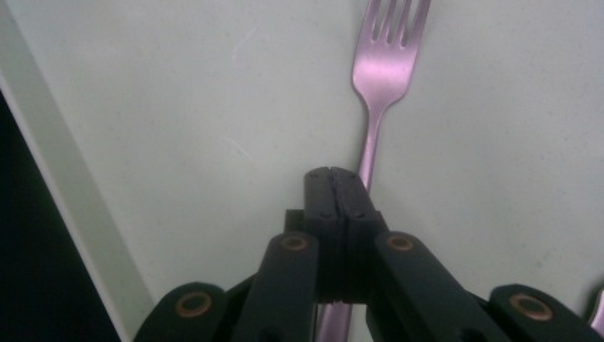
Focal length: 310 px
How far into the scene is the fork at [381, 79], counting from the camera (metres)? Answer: It's 0.122 metres away.
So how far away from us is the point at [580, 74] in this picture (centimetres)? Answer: The point at [580, 74] sits about 12.3 centimetres away.
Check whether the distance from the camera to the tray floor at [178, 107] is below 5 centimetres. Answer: no
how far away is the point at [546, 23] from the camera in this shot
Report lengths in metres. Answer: Somewhere near 0.125 metres.
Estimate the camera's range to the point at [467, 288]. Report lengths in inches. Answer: 4.5 inches or so.
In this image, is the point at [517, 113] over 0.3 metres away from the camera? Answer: no
